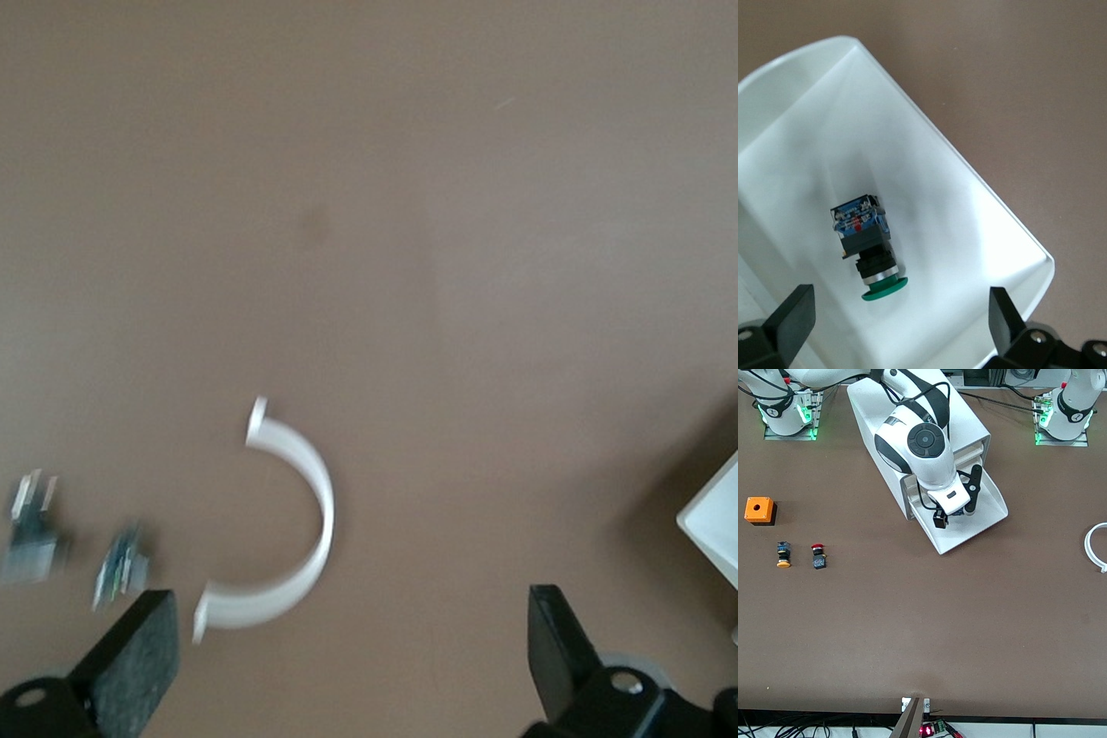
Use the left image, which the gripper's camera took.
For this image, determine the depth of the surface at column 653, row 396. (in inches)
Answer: 22.2 in
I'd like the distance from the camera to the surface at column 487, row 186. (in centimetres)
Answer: 55.2 cm
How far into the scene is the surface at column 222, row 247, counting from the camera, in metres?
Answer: 0.529 m
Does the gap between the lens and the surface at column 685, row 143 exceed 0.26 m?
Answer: yes
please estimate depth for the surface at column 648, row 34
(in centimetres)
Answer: 56.9 cm
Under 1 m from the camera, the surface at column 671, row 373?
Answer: yes
